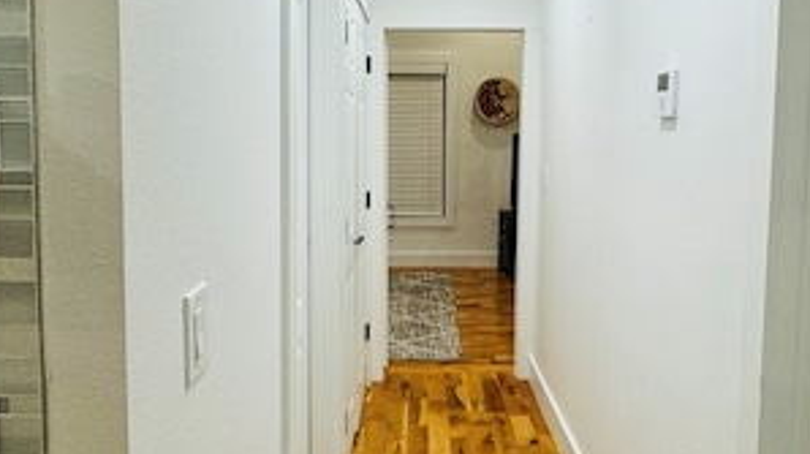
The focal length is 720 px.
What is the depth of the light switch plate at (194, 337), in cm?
95.3
